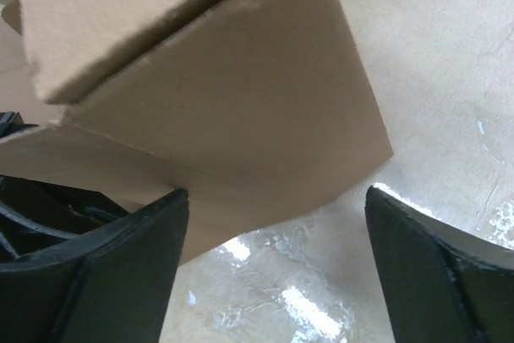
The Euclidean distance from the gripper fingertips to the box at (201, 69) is 8.0 cm.
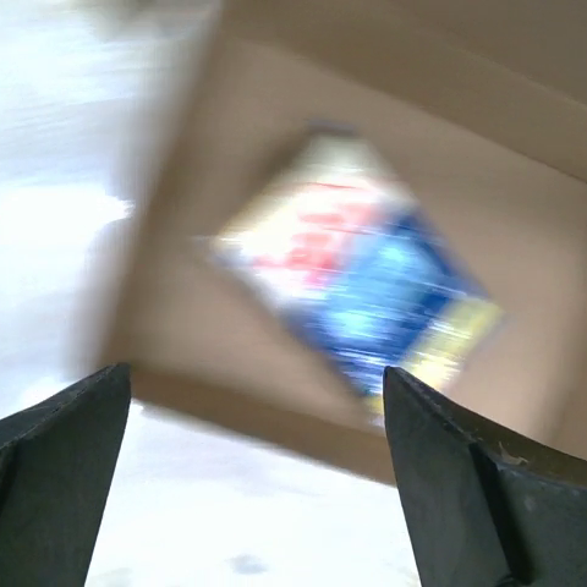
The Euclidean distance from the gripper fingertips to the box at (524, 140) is 20.5 cm.
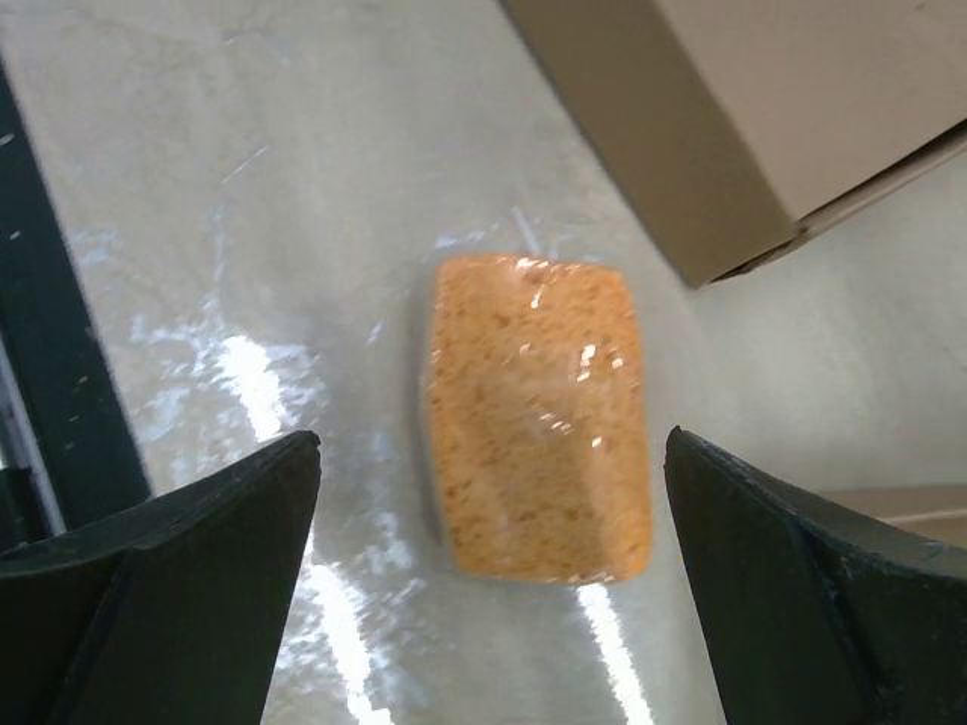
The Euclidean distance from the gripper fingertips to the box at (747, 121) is 12.4 cm.
